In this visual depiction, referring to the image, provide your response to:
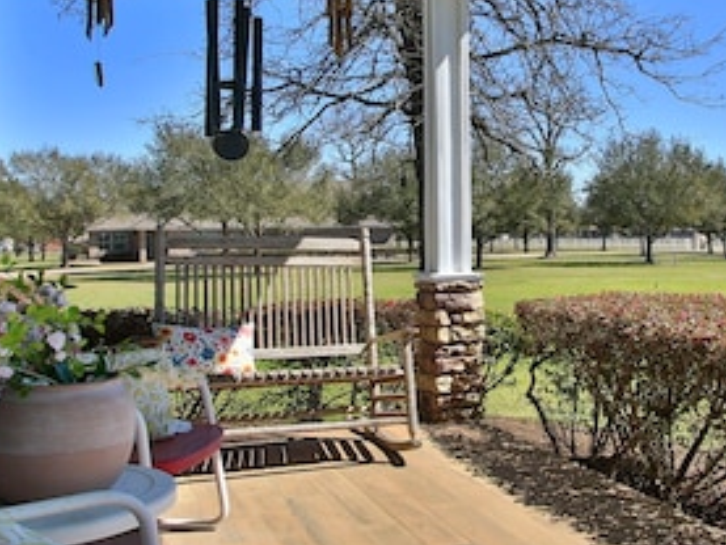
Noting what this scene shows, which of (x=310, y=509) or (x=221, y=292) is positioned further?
(x=221, y=292)

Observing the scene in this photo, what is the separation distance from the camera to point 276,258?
484 cm

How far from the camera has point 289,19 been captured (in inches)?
303

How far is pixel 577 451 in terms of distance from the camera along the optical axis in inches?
177

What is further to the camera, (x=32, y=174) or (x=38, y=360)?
(x=32, y=174)

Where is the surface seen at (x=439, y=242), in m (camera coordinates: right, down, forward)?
(0.43, -0.17, 4.98)

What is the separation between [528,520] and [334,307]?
1864 mm

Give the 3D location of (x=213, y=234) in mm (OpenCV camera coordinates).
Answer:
(-746, -203, 4819)

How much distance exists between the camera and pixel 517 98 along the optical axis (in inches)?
301

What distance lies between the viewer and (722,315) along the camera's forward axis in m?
3.53

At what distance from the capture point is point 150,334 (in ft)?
15.4

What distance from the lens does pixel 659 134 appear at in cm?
2465

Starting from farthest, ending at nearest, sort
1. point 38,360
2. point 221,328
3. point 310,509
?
point 221,328 > point 310,509 > point 38,360

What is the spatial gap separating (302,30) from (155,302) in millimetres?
3725

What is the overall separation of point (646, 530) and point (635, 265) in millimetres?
23760

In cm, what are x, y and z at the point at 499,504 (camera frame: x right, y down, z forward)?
(54, 91, 354)

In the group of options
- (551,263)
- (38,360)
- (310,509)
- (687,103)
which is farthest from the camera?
(551,263)

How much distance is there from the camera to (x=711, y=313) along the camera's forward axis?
3.63m

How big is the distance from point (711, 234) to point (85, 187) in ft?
68.0

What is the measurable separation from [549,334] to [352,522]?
4.53 ft

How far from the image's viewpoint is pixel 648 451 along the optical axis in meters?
3.60

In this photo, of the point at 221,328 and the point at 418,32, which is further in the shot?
the point at 418,32

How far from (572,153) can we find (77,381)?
640 cm
